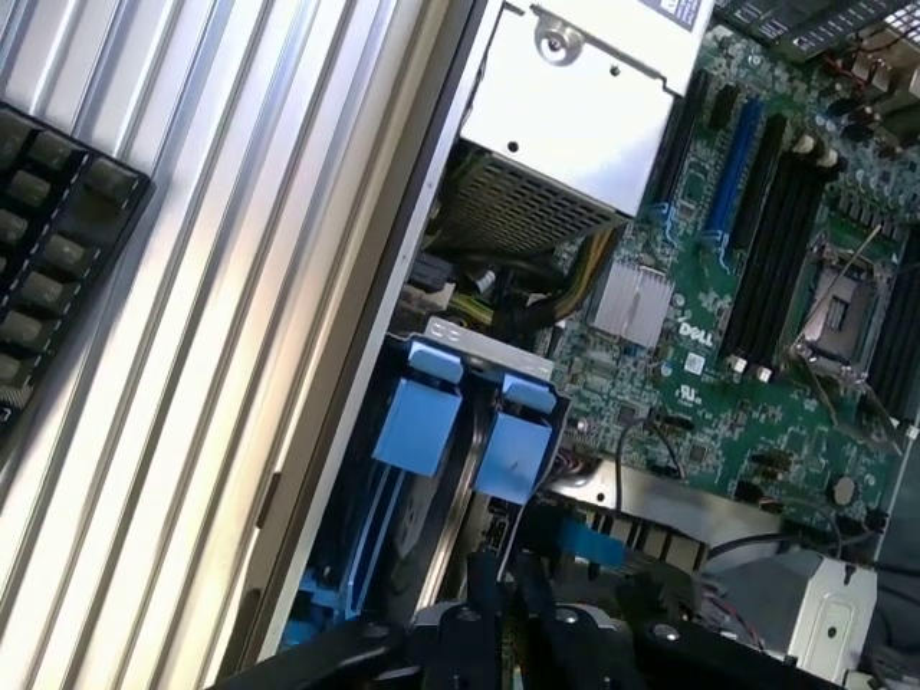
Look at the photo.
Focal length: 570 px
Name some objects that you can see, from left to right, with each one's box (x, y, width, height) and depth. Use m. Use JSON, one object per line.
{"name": "black plastic tray", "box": [0, 102, 152, 341], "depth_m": 0.255}
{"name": "green motherboard", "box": [553, 27, 367, 493], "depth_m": 0.377}
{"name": "silver heat sink", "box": [588, 262, 86, 86], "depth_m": 0.330}

